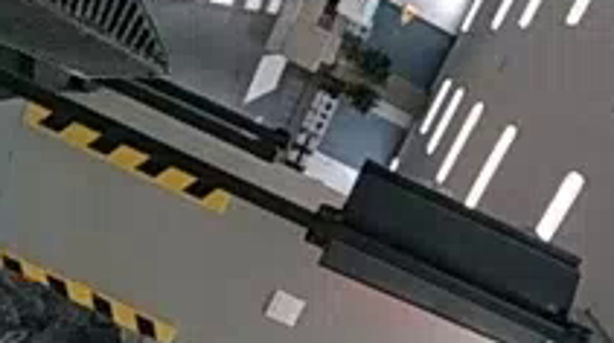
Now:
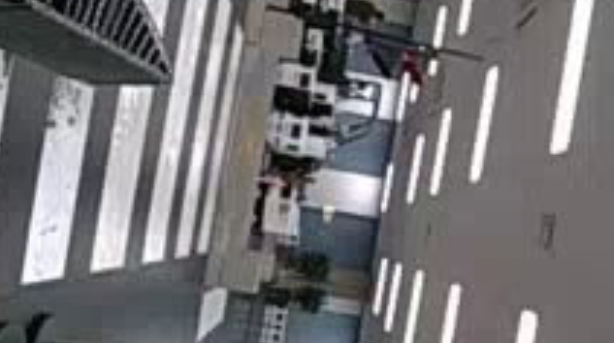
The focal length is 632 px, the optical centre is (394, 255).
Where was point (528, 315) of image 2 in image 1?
[574, 178]
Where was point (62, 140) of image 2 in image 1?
out of view
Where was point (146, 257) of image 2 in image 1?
out of view
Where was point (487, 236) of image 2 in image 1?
[562, 87]
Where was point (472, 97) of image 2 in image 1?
out of view
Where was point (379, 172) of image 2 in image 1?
out of view
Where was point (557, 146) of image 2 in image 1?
out of view
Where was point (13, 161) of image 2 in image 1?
out of view
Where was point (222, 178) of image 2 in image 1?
out of view
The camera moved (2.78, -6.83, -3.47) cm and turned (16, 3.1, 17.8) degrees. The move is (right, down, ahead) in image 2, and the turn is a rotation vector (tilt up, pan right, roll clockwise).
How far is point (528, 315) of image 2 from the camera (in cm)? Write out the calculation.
Same point in image 1: (574, 178)
Lens distortion: small
Corrected for the turn = (574, 178) rotated by (-16, -3.1, -17.8) degrees = (533, 307)
Parallax in y = 307 - 315 = -8 px, too small to triangulate
Depth ≈ 451.0 cm
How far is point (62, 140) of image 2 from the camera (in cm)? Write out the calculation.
Same point in image 1: out of view, so can't triangulate
Depth ≈ 248.7 cm
